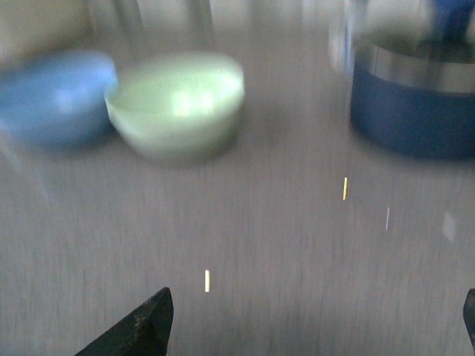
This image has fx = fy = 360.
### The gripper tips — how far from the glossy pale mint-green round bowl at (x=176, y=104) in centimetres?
36.1

